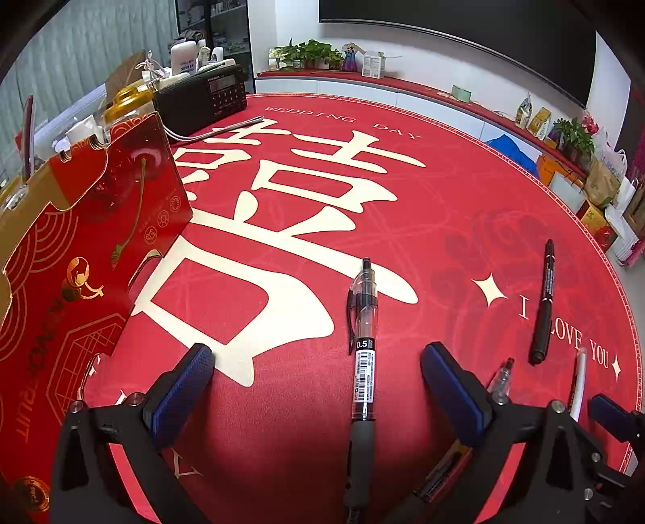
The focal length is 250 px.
Q1. Quick one: depth of the black radio at pixel column 202, row 97?
[A] 12.8 centimeters
[B] 26.5 centimeters
A1. B

Q2. The red mat at pixel column 403, row 226 closer than the spot at pixel column 378, row 362?
[A] Yes
[B] No
A2. B

Q3. Is the gap between the camera and the spot at pixel column 480, row 359 smaller than 20 centimeters?
[A] Yes
[B] No
A3. A

Q4. What's the straight distance from the red mat at pixel column 403, row 226 over to the spot at pixel column 378, row 362?
[A] 9.9 centimeters
[B] 17.4 centimeters
A4. A

